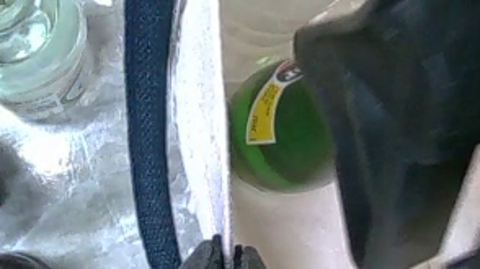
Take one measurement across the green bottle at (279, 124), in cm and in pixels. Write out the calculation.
Real size ≈ 6.1 cm
Opposite edges: (276, 64), (284, 191)
Size in pixels = √((284 - 276)² + (191 - 64)²) = 127 px
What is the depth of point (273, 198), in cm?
39.4
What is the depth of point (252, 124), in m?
0.289
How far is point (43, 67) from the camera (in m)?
0.261
